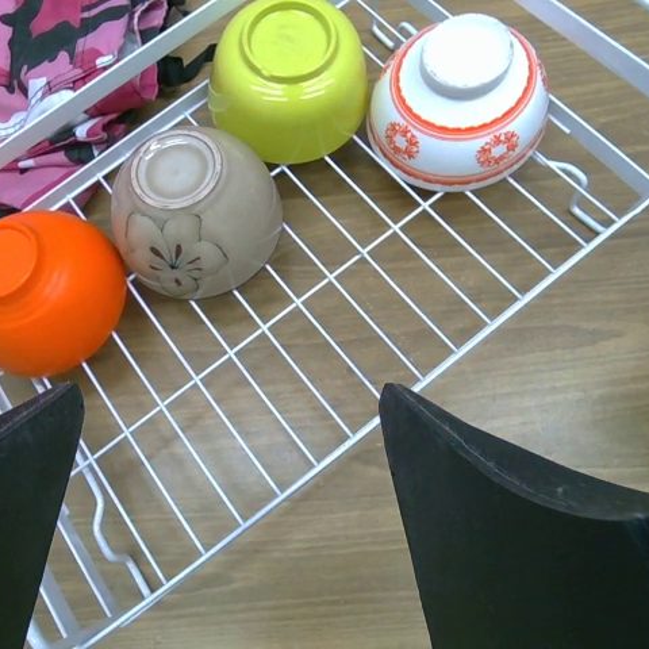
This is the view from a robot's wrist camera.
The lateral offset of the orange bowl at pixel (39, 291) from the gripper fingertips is 11.4 cm to the left.
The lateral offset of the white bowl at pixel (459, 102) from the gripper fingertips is 12.5 cm to the right.
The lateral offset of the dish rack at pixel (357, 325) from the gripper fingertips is 7.9 cm to the right.
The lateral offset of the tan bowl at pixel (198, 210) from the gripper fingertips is 2.3 cm to the left.
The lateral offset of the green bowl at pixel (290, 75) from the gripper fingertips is 2.9 cm to the right.
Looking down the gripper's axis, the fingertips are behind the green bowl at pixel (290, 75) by 23.9 cm.
